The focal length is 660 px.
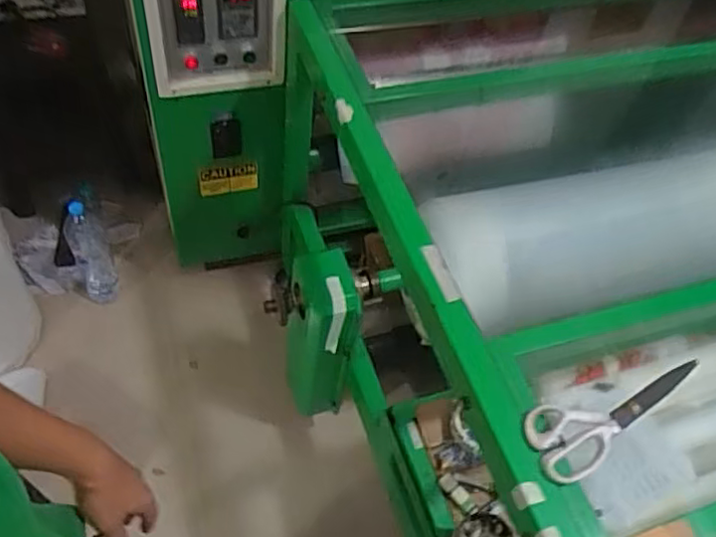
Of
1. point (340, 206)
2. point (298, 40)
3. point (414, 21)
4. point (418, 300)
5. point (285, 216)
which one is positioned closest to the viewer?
point (418, 300)

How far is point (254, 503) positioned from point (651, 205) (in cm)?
102.9

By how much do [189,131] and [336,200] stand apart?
468mm

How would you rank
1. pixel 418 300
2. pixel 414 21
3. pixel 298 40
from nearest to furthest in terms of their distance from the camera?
pixel 418 300 < pixel 298 40 < pixel 414 21

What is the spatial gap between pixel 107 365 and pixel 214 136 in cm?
64.7

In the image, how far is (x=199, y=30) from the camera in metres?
1.115

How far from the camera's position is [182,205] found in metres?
1.547

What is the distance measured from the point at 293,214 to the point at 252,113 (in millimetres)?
304

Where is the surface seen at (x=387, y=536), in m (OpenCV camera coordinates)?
(0.061, 0.559, 1.368)

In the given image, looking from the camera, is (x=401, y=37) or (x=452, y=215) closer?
(x=452, y=215)

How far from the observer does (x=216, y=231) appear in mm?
1604

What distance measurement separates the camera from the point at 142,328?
1.607m

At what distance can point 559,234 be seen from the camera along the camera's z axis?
1.165m

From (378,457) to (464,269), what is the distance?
1.306 ft

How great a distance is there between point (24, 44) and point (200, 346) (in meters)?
0.795

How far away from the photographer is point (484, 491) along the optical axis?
1.022 metres

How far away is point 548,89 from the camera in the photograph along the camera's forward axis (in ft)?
3.778

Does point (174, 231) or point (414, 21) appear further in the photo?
point (174, 231)

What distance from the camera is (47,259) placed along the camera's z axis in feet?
5.435

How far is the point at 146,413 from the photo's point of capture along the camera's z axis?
1544 millimetres

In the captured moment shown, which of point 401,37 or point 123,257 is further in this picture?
point 123,257

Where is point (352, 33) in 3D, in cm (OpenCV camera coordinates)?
(-1.1, -48.6, 135.5)

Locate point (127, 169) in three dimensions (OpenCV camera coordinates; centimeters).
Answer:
(-58.4, -25.1, 166.3)
